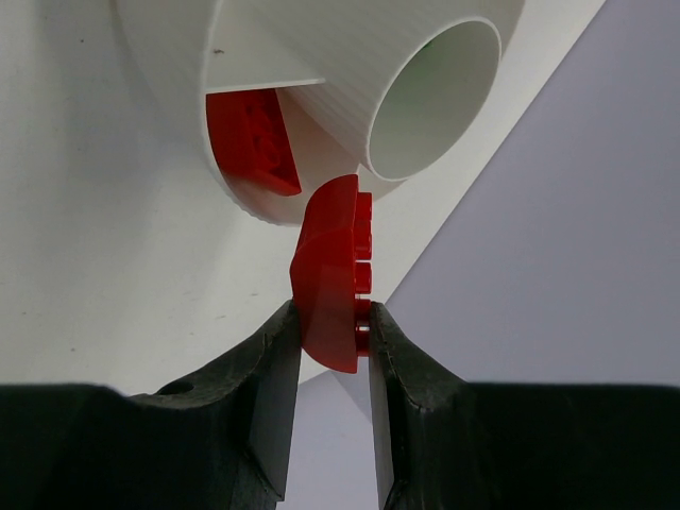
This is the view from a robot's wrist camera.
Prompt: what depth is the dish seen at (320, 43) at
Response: 13.3 centimeters.

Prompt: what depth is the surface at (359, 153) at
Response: 14.1 centimeters.

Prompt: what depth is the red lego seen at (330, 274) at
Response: 12.5 centimeters.

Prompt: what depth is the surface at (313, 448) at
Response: 66.6 centimeters.

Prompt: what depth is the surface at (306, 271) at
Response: 12.5 centimeters.

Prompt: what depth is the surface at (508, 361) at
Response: 55.6 centimeters.

